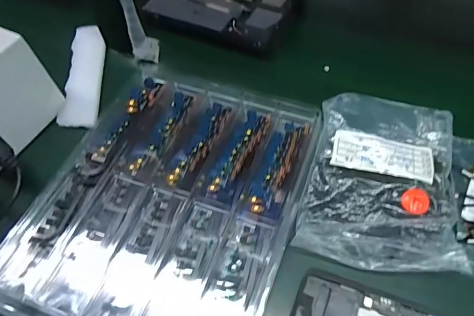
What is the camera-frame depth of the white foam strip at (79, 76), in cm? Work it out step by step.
Edge pixels: (96, 25), (75, 127)
Real span parallel to the image plane ≈ 12.8 cm
Apparent span = √((96 − 75)² + (127 − 25)²) = 104 px
Focal length ≈ 380 px
Depth = focal length × real span / apparent span = 380 × 12.8 / 104 = 46.8 cm
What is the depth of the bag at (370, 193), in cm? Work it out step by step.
Edge pixels: (291, 245), (462, 247)
Real span parallel to the image plane ≈ 16.3 cm
Apparent span = √((462 − 291)² + (247 − 245)²) = 171 px
Depth = focal length × real span / apparent span = 380 × 16.3 / 171 = 36.2 cm
